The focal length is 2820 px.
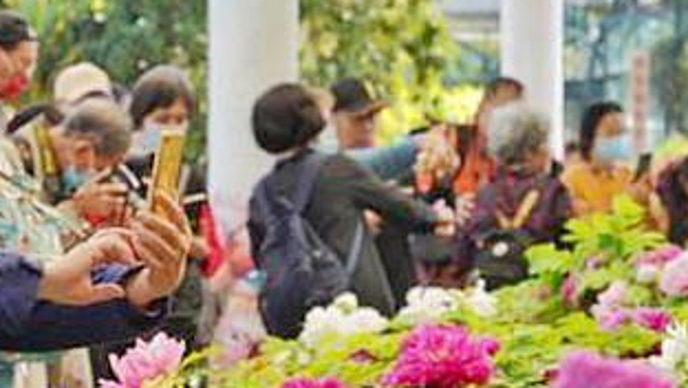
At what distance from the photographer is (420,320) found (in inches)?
221

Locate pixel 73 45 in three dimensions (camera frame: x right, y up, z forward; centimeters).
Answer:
(-225, 124, 2342)

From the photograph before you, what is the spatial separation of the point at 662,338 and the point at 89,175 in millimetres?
3179

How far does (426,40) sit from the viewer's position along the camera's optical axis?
2395 centimetres

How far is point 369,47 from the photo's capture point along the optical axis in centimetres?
2343

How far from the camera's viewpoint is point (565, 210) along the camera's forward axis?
10.7 m

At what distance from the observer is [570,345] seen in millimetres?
5018

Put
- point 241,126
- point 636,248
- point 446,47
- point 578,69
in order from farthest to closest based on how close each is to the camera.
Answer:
point 578,69, point 446,47, point 241,126, point 636,248

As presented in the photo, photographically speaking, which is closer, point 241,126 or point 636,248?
point 636,248

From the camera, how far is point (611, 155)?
43.8 feet

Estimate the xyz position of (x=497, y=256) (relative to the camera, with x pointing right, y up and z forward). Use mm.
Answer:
(576, -236, 10615)

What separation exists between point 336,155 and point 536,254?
2725 millimetres

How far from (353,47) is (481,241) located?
1262 cm

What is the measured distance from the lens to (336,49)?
76.5 ft

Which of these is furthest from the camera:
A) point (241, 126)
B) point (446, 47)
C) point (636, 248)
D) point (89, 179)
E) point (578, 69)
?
point (578, 69)

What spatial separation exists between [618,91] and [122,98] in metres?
15.5

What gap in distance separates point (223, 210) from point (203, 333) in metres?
3.10

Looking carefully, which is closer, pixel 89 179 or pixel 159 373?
pixel 159 373

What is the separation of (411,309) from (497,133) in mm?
4520

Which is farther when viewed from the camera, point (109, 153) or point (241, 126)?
point (241, 126)

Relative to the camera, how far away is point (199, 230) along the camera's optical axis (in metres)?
8.86

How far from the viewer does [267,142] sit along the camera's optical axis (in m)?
9.22

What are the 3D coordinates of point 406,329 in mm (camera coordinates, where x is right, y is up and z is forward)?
(120, -259, 5377)
